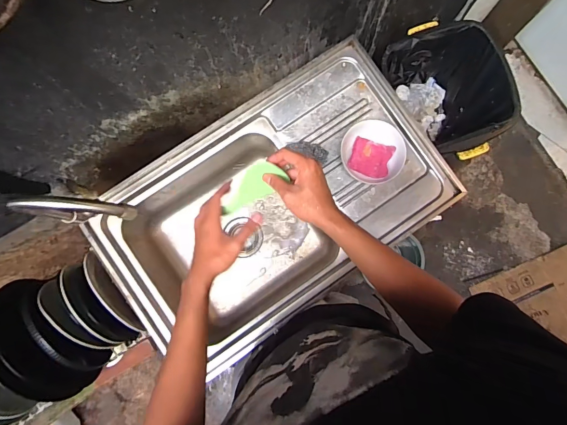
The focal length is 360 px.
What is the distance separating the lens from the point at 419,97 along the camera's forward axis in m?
1.410

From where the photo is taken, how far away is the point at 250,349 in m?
0.799

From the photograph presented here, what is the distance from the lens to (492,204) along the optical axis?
5.215 feet

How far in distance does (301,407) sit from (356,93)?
74.0 centimetres

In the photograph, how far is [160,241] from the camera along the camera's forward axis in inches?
39.04

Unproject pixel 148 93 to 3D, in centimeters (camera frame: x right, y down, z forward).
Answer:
(-25.6, -22.8, 70.9)

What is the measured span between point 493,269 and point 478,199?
0.333m

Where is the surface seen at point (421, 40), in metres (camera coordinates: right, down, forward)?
(0.424, -0.530, 1.066)

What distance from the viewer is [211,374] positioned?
78.1 centimetres

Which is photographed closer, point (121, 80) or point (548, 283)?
point (121, 80)

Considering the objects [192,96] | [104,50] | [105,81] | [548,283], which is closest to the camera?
[104,50]

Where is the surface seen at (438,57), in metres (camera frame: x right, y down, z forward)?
(0.549, -0.550, 1.224)

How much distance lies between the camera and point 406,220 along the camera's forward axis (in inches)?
33.33

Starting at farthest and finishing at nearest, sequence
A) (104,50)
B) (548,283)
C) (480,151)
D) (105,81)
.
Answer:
(548,283) > (480,151) > (105,81) > (104,50)

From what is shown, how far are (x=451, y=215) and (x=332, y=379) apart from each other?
1.425m

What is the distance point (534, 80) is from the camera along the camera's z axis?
5.143 ft

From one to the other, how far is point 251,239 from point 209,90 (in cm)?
41.5

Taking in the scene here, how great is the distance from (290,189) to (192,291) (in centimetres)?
20.9

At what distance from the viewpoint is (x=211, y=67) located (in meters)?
0.744

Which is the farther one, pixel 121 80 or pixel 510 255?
pixel 510 255

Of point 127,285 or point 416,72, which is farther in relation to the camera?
point 416,72

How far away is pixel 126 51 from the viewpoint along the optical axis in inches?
22.88

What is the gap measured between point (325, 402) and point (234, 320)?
0.702 meters
